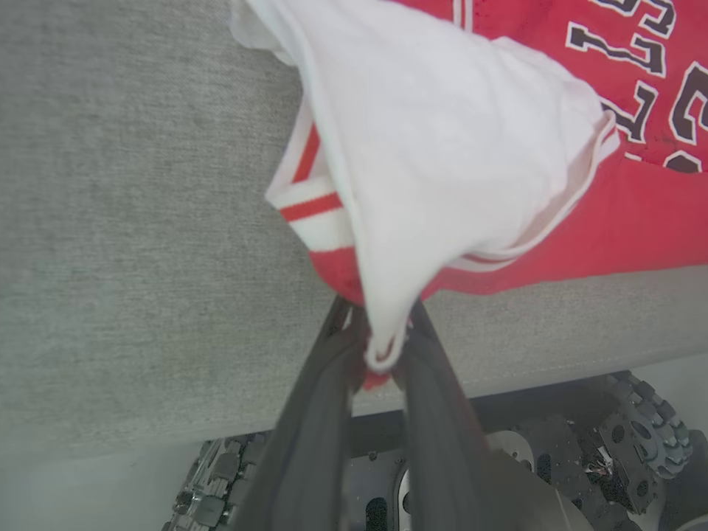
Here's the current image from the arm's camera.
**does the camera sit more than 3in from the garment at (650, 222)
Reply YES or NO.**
YES

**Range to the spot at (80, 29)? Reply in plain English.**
Roughly 4.7in from the viewpoint.

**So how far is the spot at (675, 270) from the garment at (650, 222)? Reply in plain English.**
Close to 2.7in.

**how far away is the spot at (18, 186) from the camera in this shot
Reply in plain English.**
Roughly 4.8in.

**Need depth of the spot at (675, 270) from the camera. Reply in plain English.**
8.1in from the camera.

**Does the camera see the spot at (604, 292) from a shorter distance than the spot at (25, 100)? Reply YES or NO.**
NO

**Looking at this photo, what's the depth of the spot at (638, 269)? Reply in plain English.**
I'd say 7.5in.

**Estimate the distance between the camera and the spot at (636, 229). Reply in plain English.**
Depth: 6.6in.

